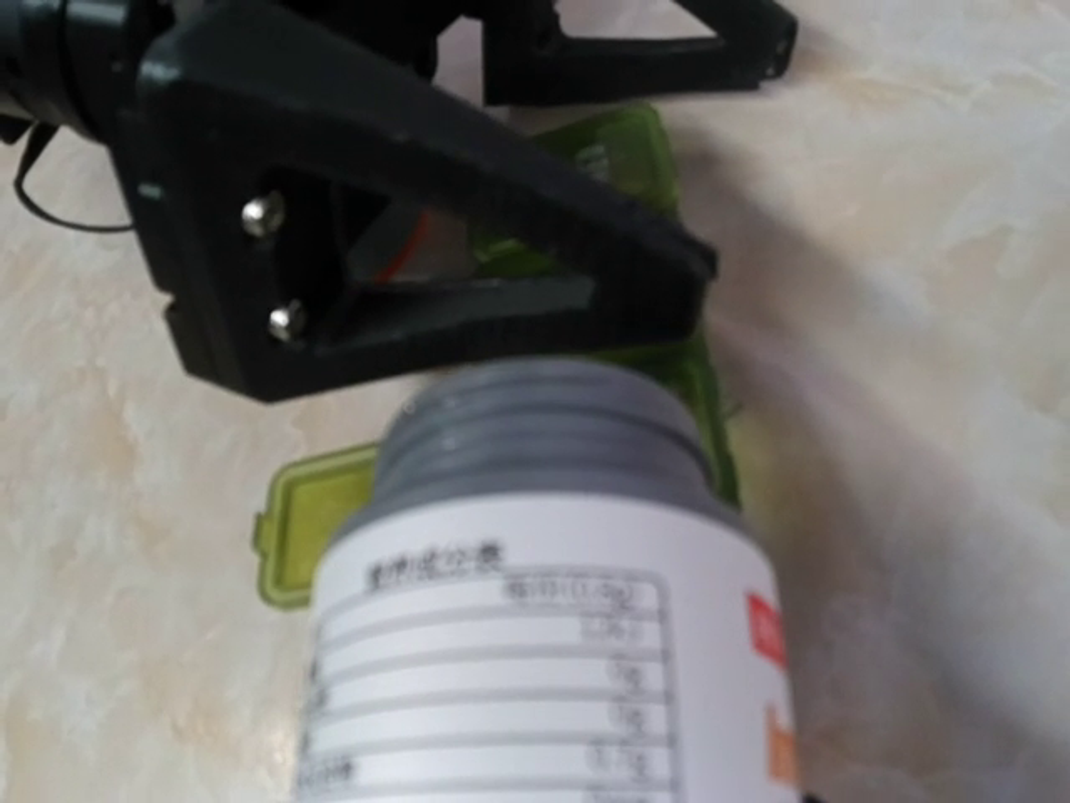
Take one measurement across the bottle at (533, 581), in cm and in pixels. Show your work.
Actual size ≈ 4.6 cm
Edges: (316, 581), (774, 581)
Size in pixels = 774 - 316 = 458 px
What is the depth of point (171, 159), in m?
0.105
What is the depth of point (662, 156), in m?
0.152
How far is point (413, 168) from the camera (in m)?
0.106
